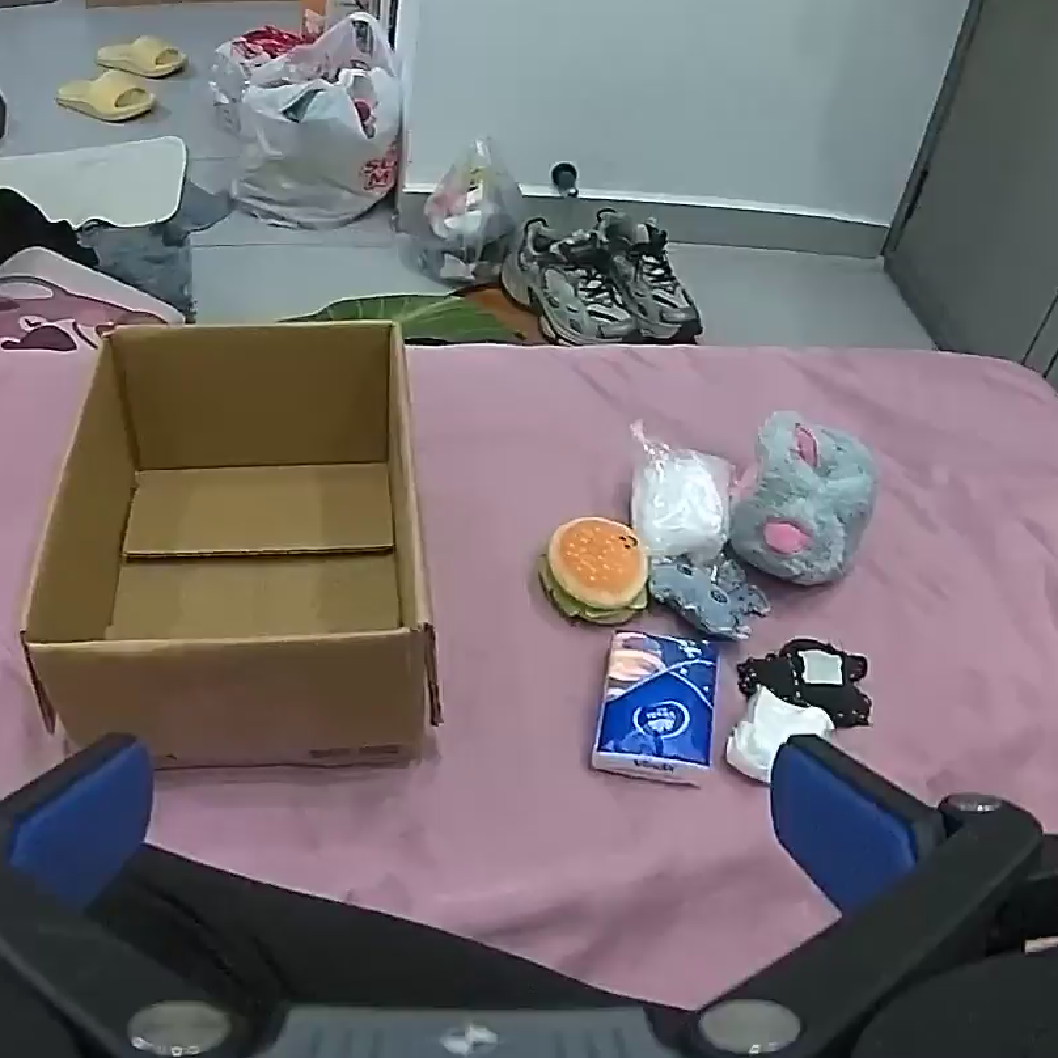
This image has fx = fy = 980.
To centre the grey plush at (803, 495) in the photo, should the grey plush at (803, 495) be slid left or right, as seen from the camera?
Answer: Left.
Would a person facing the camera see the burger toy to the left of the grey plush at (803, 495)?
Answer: No.
